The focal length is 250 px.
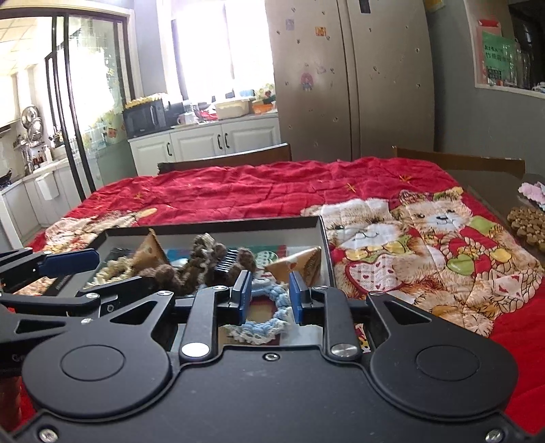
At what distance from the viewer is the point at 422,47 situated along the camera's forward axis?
3.225 feet

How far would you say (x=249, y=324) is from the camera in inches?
7.44

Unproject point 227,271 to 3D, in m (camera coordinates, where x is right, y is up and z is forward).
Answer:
(-0.040, -0.052, 0.229)

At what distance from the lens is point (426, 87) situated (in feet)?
3.564

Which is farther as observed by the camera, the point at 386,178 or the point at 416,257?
the point at 386,178

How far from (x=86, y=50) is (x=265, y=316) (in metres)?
2.522

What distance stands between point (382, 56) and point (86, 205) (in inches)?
57.37

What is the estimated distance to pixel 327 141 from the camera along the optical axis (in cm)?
133.8

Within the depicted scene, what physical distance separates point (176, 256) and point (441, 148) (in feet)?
4.988

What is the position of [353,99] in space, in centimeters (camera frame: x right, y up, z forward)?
(44.0, 61.5, 121.0)

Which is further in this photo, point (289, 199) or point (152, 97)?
point (152, 97)

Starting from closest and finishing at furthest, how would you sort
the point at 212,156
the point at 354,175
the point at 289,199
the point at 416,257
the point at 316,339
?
the point at 316,339, the point at 416,257, the point at 289,199, the point at 354,175, the point at 212,156

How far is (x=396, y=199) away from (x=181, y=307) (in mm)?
387

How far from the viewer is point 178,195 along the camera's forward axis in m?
0.518

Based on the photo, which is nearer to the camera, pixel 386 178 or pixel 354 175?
pixel 386 178

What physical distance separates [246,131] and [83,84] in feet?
4.919

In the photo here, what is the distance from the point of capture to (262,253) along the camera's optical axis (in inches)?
11.51

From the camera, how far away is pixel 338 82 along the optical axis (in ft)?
3.882

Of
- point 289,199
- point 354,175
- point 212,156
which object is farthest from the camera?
point 212,156

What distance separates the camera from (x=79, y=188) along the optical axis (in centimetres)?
153.4

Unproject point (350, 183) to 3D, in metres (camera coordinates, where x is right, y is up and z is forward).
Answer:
(0.146, 0.057, 0.452)

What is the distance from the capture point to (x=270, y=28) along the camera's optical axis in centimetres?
108.7

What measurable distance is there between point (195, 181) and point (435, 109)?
1441mm
